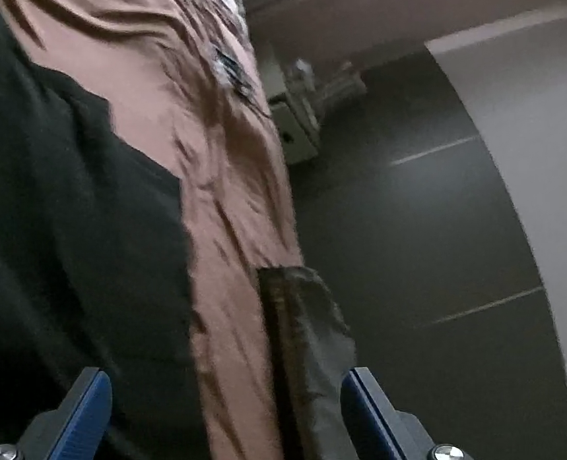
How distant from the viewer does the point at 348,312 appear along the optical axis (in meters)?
1.560

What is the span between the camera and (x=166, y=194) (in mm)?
416

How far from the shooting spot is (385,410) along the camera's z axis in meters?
0.094

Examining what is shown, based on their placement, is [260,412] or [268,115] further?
[268,115]

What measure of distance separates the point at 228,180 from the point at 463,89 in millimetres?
1554

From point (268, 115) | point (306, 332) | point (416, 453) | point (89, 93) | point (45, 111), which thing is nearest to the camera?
point (416, 453)

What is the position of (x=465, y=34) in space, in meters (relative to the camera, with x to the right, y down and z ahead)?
(0.964, -1.005, 1.768)

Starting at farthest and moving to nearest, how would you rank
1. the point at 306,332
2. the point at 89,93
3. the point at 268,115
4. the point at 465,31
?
1. the point at 465,31
2. the point at 268,115
3. the point at 306,332
4. the point at 89,93

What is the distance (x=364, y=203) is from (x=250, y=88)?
40.35 inches

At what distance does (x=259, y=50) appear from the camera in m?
1.619

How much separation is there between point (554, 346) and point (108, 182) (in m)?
1.544

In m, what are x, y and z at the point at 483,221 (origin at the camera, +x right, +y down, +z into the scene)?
(0.806, -0.046, 1.491)

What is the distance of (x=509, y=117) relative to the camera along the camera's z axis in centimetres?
158.4

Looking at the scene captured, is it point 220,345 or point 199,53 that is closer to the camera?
point 220,345

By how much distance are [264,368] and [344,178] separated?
1349 mm

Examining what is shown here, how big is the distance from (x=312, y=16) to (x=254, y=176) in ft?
3.853

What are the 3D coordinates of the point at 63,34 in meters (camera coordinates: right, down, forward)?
(-0.224, -0.217, 0.351)

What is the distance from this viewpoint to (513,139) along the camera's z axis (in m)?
1.546

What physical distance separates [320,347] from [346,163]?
51.29 inches

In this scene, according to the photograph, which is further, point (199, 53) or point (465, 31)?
point (465, 31)

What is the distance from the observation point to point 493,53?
1.706 metres

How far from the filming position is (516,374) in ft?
4.089

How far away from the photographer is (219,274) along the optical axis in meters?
0.485
